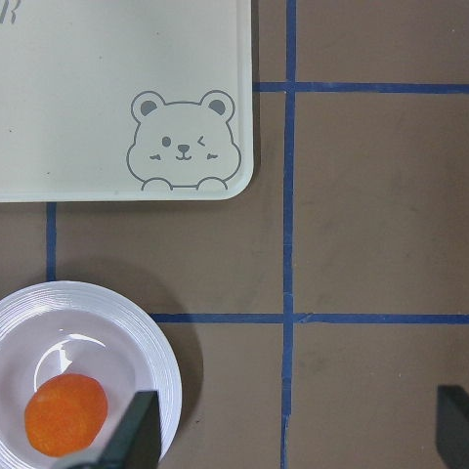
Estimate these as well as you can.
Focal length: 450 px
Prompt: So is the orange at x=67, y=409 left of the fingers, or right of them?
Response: left

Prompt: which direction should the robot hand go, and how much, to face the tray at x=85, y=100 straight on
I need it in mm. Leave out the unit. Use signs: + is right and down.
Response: (-193, -160)

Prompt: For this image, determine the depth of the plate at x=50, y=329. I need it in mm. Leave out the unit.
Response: 457

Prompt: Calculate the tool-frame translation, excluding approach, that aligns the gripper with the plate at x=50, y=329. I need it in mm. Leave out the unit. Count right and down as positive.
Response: (-226, 71)

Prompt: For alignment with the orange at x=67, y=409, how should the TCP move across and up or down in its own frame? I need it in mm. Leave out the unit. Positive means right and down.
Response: (-188, 128)

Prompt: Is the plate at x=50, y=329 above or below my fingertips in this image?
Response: above

